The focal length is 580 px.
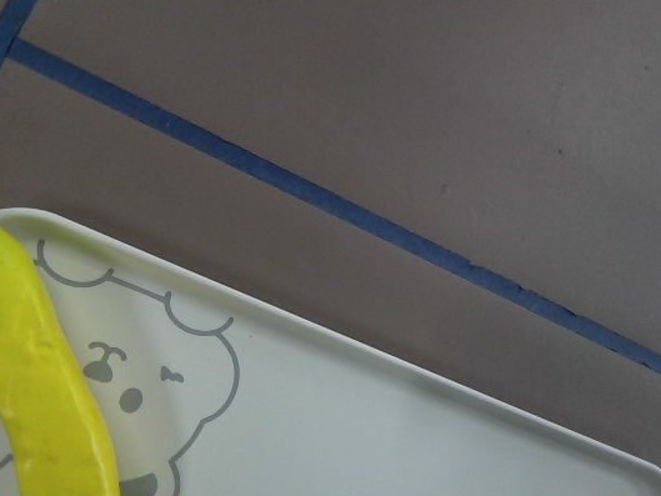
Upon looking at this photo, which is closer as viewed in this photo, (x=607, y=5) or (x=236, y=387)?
(x=236, y=387)

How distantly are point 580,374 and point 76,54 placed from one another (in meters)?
0.29

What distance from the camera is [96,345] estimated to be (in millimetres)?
247

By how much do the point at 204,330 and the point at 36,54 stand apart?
13.7cm

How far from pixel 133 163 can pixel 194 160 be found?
26 millimetres

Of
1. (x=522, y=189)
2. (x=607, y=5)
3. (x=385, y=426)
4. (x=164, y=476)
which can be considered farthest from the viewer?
(x=607, y=5)

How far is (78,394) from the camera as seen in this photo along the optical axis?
0.22m

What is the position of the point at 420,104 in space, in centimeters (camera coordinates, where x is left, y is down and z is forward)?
(-4.5, -7.2, 29.5)

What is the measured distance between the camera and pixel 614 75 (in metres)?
0.33

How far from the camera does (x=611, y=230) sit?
318 mm

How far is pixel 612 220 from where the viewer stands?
1.045 feet

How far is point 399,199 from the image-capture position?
28.8cm

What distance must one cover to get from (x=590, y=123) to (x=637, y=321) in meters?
0.11

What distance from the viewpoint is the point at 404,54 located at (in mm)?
295

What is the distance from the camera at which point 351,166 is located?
28.3 cm

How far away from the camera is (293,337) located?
267mm

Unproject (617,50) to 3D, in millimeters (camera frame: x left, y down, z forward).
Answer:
(-162, -111, 328)

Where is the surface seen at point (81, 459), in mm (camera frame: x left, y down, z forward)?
(92, 78, 213)

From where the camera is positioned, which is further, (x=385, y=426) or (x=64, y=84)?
(x=385, y=426)

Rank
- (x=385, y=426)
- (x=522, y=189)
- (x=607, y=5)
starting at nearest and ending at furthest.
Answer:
(x=385, y=426), (x=522, y=189), (x=607, y=5)

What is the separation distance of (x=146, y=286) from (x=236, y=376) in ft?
0.18

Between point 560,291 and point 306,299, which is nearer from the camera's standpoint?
point 306,299

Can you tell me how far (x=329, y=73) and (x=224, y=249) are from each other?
0.10m
